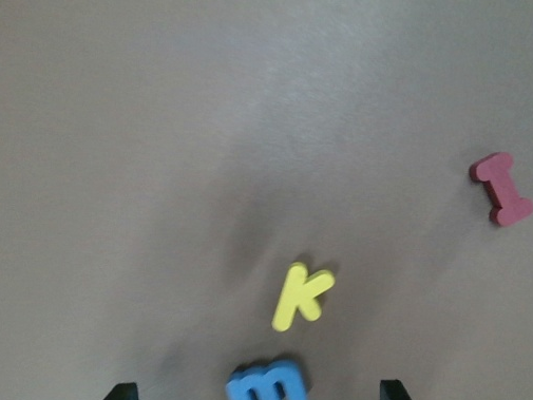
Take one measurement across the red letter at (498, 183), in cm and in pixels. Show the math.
True span ≈ 3.4 cm
Endpoints: (485, 156), (516, 221)
Apparent span = √((516 - 485)² + (221 - 156)²) = 72 px
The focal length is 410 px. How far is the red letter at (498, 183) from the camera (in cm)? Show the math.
Distance from the camera = focal length · true span / apparent span = 410 · 3.4 / 72 = 19.4 cm
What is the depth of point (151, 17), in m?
0.18
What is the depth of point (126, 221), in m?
0.20
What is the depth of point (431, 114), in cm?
18.9
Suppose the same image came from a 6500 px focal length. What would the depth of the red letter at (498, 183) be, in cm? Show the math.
Distance from the camera = focal length · true span / apparent span = 6500 · 3.4 / 72 = 306.9 cm
